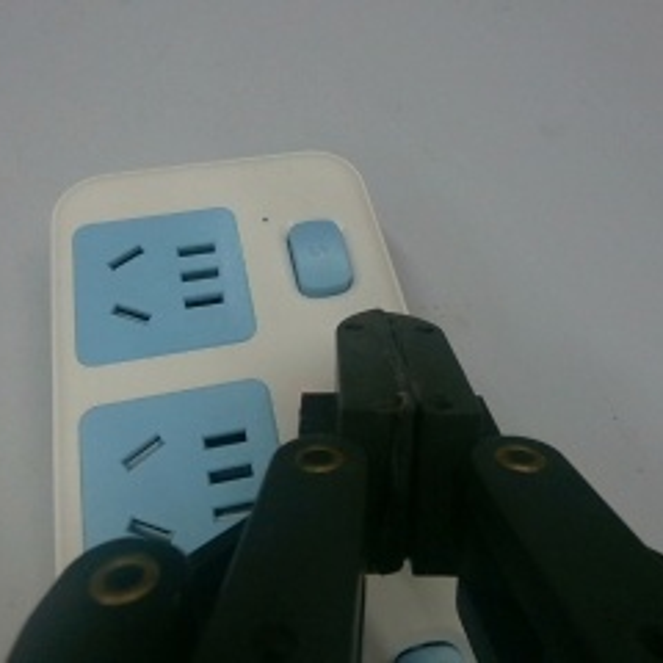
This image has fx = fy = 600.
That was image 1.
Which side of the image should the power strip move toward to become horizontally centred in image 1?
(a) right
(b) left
(a) right
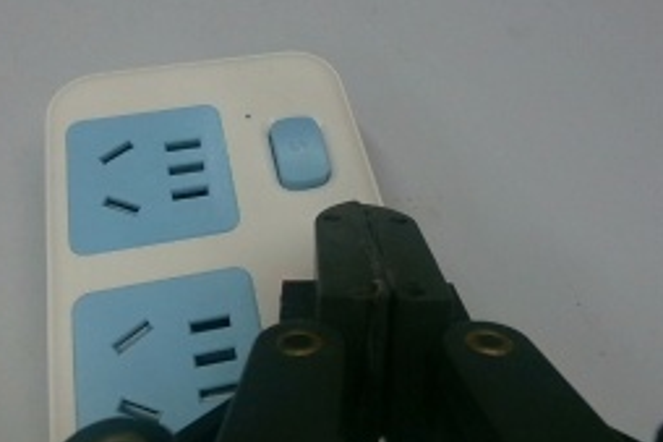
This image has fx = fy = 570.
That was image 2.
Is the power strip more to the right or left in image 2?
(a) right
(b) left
(b) left
